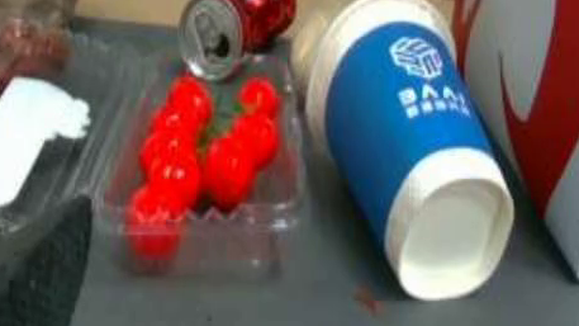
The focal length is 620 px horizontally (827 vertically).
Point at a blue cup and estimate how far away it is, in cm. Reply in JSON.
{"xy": [414, 141], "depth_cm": 28.0}
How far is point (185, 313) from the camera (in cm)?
27.5
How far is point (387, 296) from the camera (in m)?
0.29
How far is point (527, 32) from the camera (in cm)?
36.2
